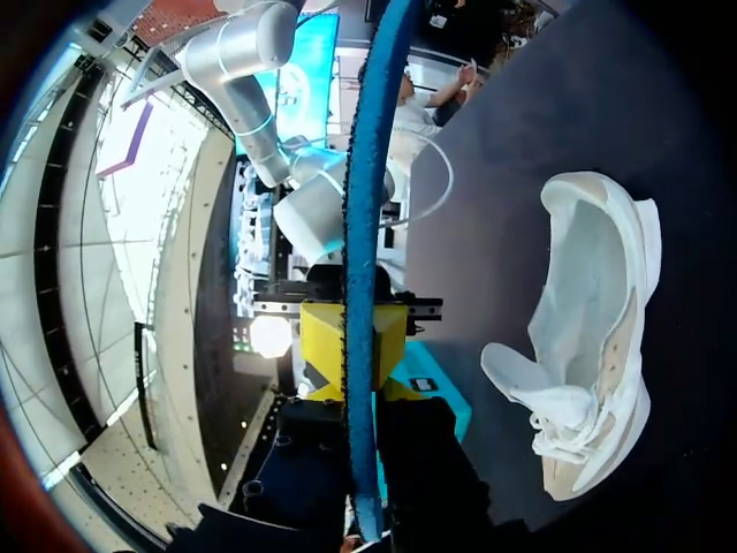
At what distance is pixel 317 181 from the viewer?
12.57 inches

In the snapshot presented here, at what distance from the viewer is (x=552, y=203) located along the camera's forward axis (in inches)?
5.10

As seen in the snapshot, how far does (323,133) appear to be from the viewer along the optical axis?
137.0 centimetres

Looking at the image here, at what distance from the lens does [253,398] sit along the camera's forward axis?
21.030ft

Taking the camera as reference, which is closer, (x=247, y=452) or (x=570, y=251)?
(x=570, y=251)

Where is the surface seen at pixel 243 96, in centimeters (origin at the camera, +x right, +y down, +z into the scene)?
(-23.9, -36.1, 32.5)

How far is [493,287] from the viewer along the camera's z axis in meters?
0.373

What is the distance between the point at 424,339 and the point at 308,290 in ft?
1.928

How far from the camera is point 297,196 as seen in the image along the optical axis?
31.8cm

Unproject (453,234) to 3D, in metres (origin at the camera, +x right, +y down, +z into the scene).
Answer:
(0.203, -0.111, 0.542)

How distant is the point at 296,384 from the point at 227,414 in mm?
2440

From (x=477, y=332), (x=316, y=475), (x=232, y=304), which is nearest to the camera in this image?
(x=316, y=475)

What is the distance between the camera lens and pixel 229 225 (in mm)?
5731

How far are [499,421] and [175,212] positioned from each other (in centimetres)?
592.2

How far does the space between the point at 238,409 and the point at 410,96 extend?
7.873m

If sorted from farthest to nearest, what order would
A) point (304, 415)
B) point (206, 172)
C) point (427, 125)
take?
point (206, 172) → point (427, 125) → point (304, 415)

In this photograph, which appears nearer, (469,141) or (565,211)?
(565,211)

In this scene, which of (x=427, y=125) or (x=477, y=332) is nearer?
(x=477, y=332)

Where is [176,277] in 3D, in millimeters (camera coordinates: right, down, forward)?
(-4196, -105, 4188)

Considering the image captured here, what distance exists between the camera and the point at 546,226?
0.246 metres

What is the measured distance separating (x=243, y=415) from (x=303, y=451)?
802.5 cm

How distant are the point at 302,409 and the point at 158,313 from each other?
5654 millimetres

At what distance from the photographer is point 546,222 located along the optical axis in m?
0.245
